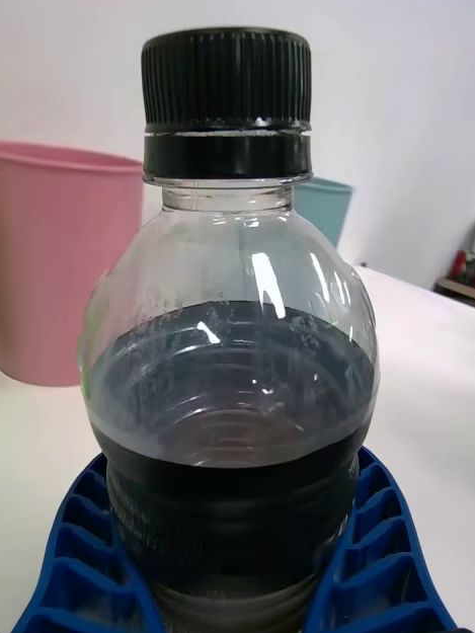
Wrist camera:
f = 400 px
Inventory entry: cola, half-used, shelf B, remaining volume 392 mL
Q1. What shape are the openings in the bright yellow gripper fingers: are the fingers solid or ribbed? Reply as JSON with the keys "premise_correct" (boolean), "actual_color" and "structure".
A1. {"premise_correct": false, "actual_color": "blue", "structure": "ribbed"}

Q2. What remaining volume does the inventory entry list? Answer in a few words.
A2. 392 mL

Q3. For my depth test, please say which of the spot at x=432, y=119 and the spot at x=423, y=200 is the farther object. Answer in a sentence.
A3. My answer is the spot at x=423, y=200.

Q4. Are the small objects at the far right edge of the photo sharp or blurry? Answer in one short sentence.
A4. They are blurry.

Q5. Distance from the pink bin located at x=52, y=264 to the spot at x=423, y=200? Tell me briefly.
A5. Approximately 42.5 inches.

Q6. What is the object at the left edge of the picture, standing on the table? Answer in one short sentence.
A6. It is a pink bin.

